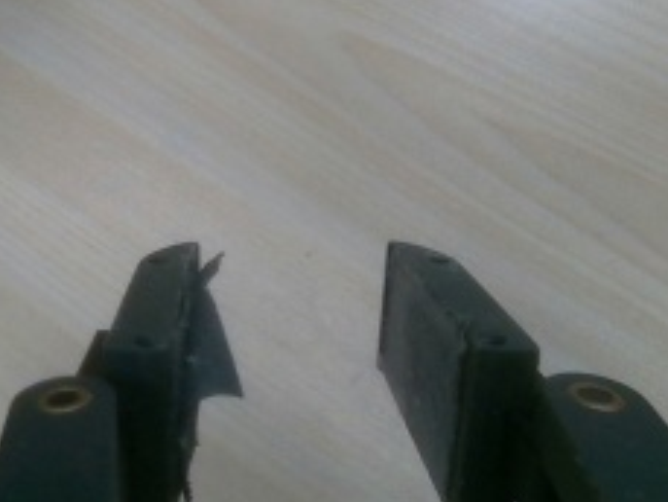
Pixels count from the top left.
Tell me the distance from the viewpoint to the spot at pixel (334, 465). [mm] 148 mm
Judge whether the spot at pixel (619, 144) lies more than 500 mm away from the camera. nope
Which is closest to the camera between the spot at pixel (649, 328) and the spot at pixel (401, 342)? the spot at pixel (401, 342)
